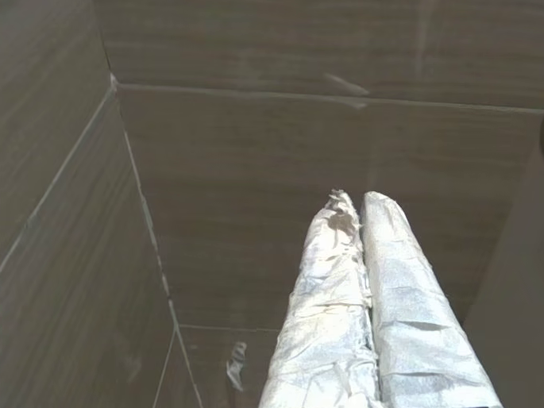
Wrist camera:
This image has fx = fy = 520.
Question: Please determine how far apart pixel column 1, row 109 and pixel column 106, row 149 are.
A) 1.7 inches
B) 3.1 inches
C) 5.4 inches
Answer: C)

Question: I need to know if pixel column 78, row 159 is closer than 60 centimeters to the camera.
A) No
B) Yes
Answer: B)

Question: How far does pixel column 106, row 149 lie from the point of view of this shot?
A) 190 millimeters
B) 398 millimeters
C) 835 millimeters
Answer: B)

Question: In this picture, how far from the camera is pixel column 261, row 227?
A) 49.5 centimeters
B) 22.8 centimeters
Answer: A)

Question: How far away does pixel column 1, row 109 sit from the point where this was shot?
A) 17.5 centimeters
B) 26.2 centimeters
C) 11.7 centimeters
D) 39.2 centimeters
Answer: B)

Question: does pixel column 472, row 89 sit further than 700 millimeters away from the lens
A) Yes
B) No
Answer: B)

